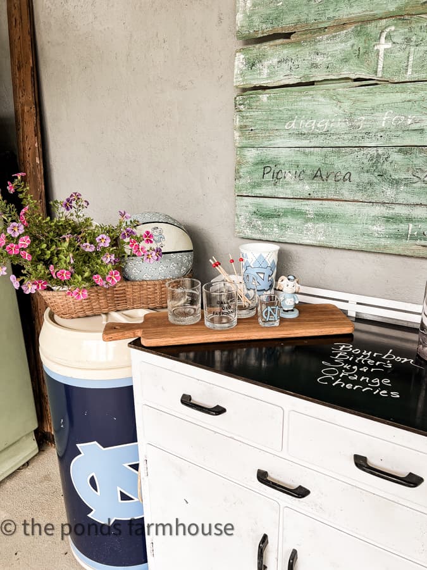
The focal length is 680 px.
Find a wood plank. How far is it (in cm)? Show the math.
Location: (243, 329)
Edge pixels: (102, 334), (351, 323)
Apparent span = √((351 − 102)² + (334 − 323)²) = 249 px
Real span ≈ 52.1 cm
Distance from the camera = focal length × real span / apparent span = 680 × 52.1 / 249 = 142.3 cm
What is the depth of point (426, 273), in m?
1.482
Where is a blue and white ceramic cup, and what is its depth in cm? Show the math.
Location: (260, 265)
Edge pixels: (256, 243), (264, 293)
Apparent span = √((264 − 256)² + (293 − 243)²) = 51 px
Real span ≈ 11.6 cm
Distance from the camera = focal length × real span / apparent span = 680 × 11.6 / 51 = 154.7 cm
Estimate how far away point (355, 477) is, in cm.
121.0
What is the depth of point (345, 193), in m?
1.522
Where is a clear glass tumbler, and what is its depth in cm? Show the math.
Location: (220, 304)
Edge pixels: (219, 281), (221, 329)
Apparent span = √((221 − 219)² + (329 − 281)²) = 48 px
Real span ≈ 10.1 cm
Distance from the camera = focal length × real span / apparent span = 680 × 10.1 / 48 = 143.1 cm
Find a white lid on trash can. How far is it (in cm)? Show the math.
Location: (86, 346)
Edge pixels: (40, 346), (126, 346)
Apparent span = 126 − 40 = 86 px
Real span ≈ 19.5 cm
Distance from the camera = focal length × real span / apparent span = 680 × 19.5 / 86 = 154.2 cm
